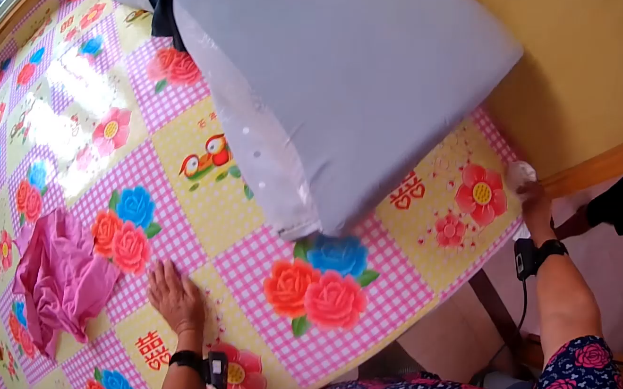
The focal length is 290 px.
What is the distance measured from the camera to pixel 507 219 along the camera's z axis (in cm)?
52.0

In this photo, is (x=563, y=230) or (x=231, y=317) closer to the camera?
(x=231, y=317)

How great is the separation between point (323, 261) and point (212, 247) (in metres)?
0.21

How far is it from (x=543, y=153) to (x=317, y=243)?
51.5 centimetres

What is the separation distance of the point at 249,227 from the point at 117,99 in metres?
0.49

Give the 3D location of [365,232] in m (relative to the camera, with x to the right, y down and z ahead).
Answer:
(0.098, 0.070, 0.519)

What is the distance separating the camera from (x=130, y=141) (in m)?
0.57

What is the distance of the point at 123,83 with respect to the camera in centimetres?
61.2

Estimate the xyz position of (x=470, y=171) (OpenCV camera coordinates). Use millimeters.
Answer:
(333, -47, 544)

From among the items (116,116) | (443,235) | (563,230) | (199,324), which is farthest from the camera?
(563,230)

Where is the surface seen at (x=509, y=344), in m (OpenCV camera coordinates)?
(1.043, 0.833, 1.143)

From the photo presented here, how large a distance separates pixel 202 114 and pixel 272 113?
10.32 inches

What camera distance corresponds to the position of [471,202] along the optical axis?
0.53 meters

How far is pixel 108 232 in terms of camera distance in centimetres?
52.7

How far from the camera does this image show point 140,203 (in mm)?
539

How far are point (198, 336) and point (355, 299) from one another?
0.969 feet

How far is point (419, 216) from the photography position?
1.732ft

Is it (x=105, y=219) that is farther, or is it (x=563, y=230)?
(x=563, y=230)

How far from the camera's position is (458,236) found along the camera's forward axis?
518mm

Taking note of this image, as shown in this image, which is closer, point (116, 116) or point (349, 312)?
point (349, 312)

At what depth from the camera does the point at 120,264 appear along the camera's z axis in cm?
50.9

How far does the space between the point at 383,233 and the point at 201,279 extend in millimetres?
352

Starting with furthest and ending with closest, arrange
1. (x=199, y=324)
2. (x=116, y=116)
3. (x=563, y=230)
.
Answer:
(x=563, y=230), (x=116, y=116), (x=199, y=324)
